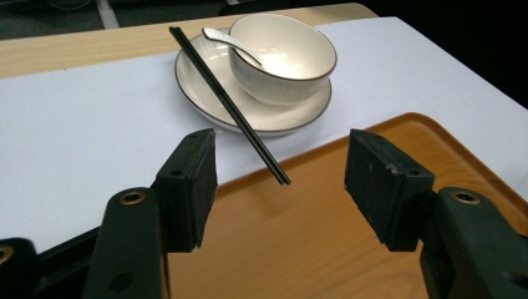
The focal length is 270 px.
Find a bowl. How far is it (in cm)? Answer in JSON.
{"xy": [294, 49], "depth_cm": 31.8}
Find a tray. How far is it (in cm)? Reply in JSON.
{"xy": [292, 246], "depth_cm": 22.3}
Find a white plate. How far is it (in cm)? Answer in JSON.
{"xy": [274, 121], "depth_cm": 30.2}
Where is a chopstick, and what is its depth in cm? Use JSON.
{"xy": [178, 34], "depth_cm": 29.9}
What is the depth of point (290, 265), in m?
0.213
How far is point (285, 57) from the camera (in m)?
0.320
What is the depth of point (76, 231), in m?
0.200
